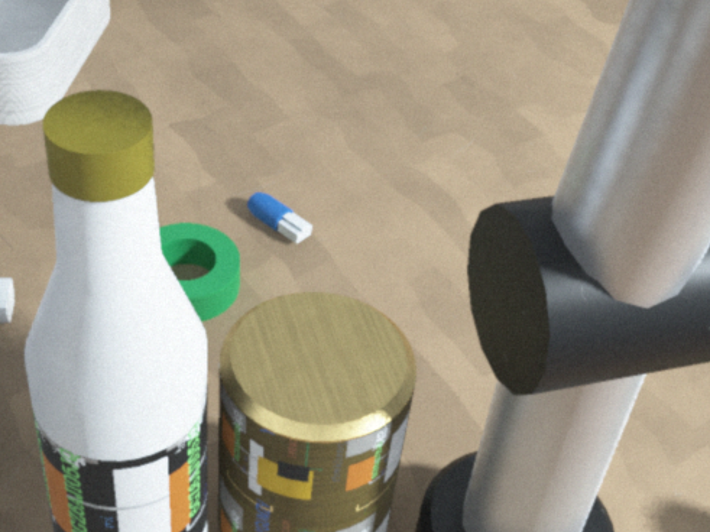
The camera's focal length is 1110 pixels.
Q1. Which is farther from the spot the photo was taken from, the spot at pixel (x=518, y=249) or the plug seen at (x=278, y=217)?
A1. plug seen at (x=278, y=217)

Q2. Given the spot at pixel (x=224, y=142) and the can seen at (x=310, y=437), return the one farther from the camera.
A2. spot at pixel (x=224, y=142)

Q3. Depth ordering question: the spot at pixel (x=301, y=45) in front of the spot at pixel (x=20, y=285) relative to the camera?
A3. No.

Q4. Of the spot at pixel (x=499, y=224) and the spot at pixel (x=271, y=152), which has the smaller depth?
A4. spot at pixel (x=499, y=224)

Q5. How much distance lies between the can seen at (x=310, y=437) and the plug seen at (x=278, y=217), point to point? [cm]
A5. 24.3

